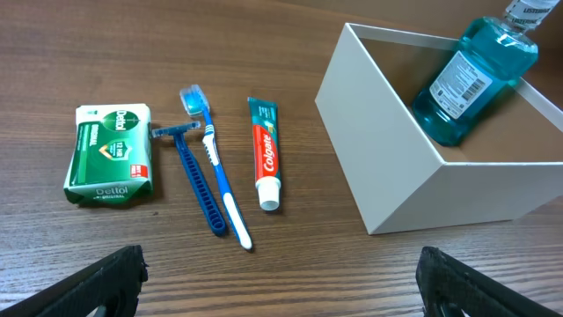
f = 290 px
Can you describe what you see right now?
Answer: I see a green and white package, a blue razor, a blue-and-white toothbrush and a red Colgate tube laid out on a wood-grain surface, next to a white box with a bottle of blue-green liquid in it.
Looking at this photo, what's the depth of pixel column 166, row 44?
Answer: 37.1 cm
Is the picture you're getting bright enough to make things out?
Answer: Yes, it's well lit.
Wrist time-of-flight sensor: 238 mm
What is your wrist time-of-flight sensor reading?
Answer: My wrist time-of-flight sensor reads 238 mm.
How far does the camera sit from the blue razor at column 198, row 186?
Answer: 23.9 cm
From the camera's point of view, which is nearer: the blue-and-white toothbrush at column 222, row 180 or pixel column 399, row 126?
Answer: pixel column 399, row 126
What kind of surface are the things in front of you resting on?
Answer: They are resting on a brown surface with a wood-grain look.
